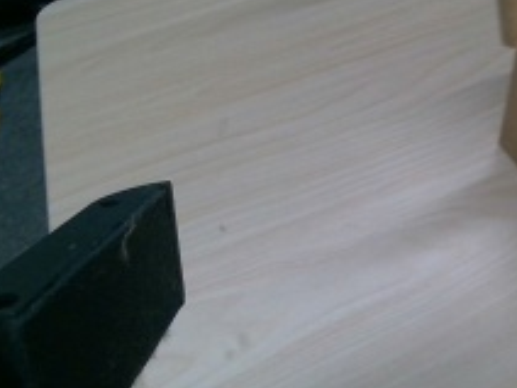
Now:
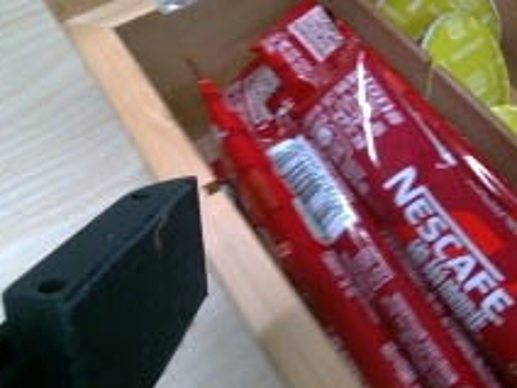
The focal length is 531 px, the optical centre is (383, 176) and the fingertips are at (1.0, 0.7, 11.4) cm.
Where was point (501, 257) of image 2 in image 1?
out of view
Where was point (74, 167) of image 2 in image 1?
[452, 142]
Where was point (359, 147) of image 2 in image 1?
out of view
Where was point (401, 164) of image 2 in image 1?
out of view
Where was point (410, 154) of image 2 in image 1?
out of view
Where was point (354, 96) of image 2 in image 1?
out of view
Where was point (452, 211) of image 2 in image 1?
out of view
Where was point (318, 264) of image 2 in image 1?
out of view
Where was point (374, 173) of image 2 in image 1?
out of view
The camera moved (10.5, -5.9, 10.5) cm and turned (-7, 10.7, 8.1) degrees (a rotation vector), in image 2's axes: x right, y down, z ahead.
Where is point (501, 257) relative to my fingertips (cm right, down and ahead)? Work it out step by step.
In image 1: out of view, so can't triangulate
Depth by eye ~ 11.8 cm
Right of the camera = (x - centre x) * depth / focal length = (501 - 383) * 11.8 / 531 = 2.6 cm
Down from the camera = (y - centre y) * depth / focal length = (257 - 176) * 11.8 / 531 = 1.8 cm
Offset = (right, down, depth) - fingertips = (2.6, 1.8, 11.8) - (1.0, 0.7, 11.4) = (1.6, 1.1, 0.4) cm
Would closing now pinch that exact spot? maybe
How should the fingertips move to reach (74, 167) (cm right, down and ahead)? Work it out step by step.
In image 1: (452, 142)
Lens distortion: small
Corrected for the turn = (452, 142) rotated by (7, -10.7, -8.1) degrees = (343, 74)
Parallax in x = 343 - 74 = 269 px
Pixels from centre = 343 - 383 = -40 px
Depth = (focal length * move right - pixels from centre * move ahead) / parallax = (531 * 10.5 - (-40) * 10.5) / 269 = (5575.5 - (-420)) / 269 = 5995.5 / 269 = 22.3 cm
Right of the camera = (x - centre x) * depth / focal length = (74 - 383) * 22.3 / 531 = -13.0 cm
Down from the camera = (y - centre y) * depth / focal length = (167 - 176) * 22.3 / 531 = -0.4 cm
Offset = (right, down, depth) - fingertips = (-13.0, -0.4, 22.3) - (1.0, 0.7, 11.4) = (-14.0, -1.1, 10.9) cm
Would closing now pinch that exact spot? no
